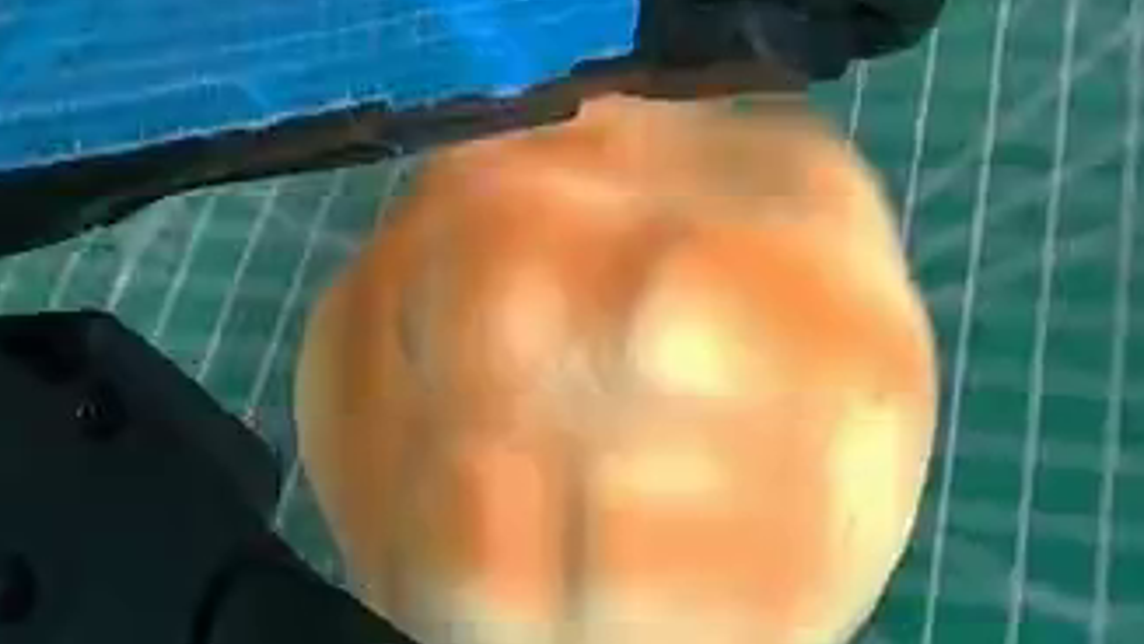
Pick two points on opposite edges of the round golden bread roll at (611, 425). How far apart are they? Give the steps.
True span ~ 6.8 cm
Edge pixels: (330, 524), (928, 315)
Span in pixels = sqrt((928 - 330)**2 + (524 - 315)**2) = 633 px
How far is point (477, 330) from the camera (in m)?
0.14
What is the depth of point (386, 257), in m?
0.15
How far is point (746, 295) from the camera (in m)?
0.14
